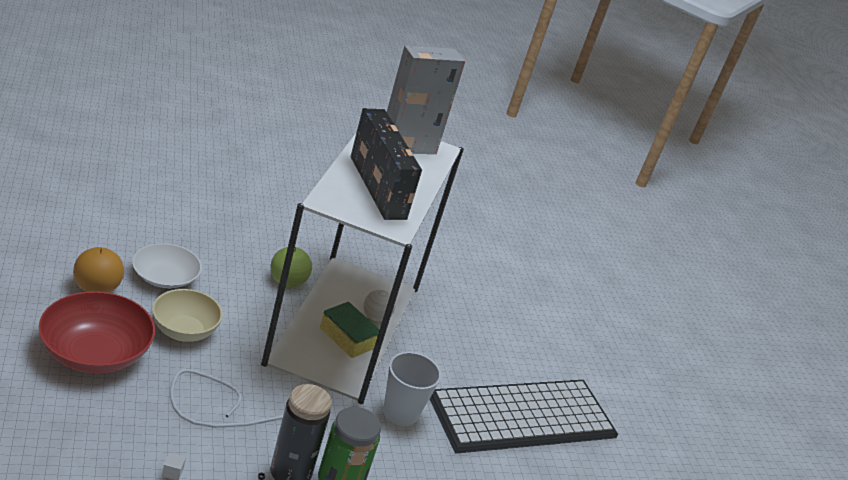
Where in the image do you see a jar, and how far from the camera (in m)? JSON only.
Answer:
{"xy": [301, 433], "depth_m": 1.365}

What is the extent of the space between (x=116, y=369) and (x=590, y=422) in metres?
0.763

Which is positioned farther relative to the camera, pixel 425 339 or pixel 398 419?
pixel 425 339

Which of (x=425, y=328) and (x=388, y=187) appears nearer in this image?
(x=388, y=187)

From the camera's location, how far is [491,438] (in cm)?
159.7

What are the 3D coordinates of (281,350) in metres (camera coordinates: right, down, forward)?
(-0.232, 0.180, 1.650)

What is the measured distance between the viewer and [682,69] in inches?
125.96

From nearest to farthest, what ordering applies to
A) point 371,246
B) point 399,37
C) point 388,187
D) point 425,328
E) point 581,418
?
point 388,187 < point 581,418 < point 425,328 < point 371,246 < point 399,37

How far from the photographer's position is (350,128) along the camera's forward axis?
2.327m

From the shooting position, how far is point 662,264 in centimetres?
219.4

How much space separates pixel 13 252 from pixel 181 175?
40.1 centimetres

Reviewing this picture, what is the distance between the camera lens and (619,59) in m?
3.128

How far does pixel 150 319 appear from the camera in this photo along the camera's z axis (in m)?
1.565

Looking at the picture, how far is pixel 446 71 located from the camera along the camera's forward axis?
158.1 cm

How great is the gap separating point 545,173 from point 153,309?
110.1 cm

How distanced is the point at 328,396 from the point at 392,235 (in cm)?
24.5

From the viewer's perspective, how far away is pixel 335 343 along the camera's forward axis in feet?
5.572

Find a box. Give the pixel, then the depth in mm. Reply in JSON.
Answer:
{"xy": [424, 95], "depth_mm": 1593}

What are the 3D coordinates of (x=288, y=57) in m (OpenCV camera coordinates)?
(-0.339, -0.457, 2.543)
